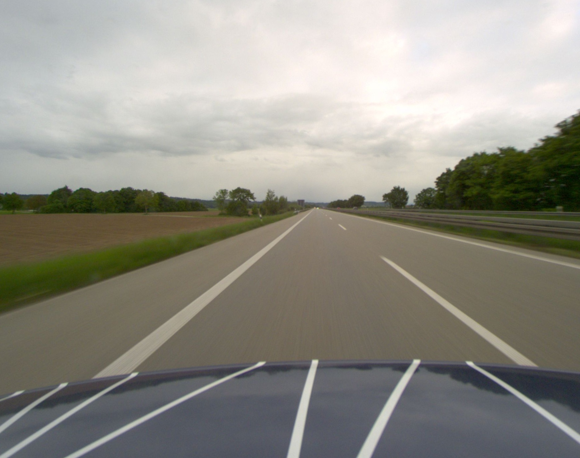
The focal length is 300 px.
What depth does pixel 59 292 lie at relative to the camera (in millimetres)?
6543

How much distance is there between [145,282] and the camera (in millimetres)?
7718

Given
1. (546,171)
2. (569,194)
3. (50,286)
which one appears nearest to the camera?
(50,286)

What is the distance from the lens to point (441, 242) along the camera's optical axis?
12061 mm

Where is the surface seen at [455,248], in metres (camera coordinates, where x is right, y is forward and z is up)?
(5.98, 10.34, -0.70)

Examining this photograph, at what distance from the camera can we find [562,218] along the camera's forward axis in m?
25.8

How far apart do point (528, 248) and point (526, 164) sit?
1498 inches

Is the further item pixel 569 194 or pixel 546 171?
pixel 569 194

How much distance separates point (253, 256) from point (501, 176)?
48.2 m

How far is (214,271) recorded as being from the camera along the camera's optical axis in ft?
28.1

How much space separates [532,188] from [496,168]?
6.66m

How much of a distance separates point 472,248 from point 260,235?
12365 mm

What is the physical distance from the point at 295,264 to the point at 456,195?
190 feet

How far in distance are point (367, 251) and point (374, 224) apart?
14419mm

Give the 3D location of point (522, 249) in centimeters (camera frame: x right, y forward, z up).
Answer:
(769, 931, -68)

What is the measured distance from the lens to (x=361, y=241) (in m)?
13.5

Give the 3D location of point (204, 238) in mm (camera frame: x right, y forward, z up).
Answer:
(-3925, 14770, -422)

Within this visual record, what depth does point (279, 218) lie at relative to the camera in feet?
127

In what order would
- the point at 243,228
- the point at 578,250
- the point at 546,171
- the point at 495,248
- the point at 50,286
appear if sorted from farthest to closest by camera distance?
the point at 546,171, the point at 243,228, the point at 495,248, the point at 578,250, the point at 50,286

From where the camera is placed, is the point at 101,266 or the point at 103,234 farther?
the point at 103,234

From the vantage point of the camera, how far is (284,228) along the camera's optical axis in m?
24.7

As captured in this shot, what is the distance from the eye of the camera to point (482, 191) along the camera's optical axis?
45016 mm

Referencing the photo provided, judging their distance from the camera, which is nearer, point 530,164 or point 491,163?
point 530,164
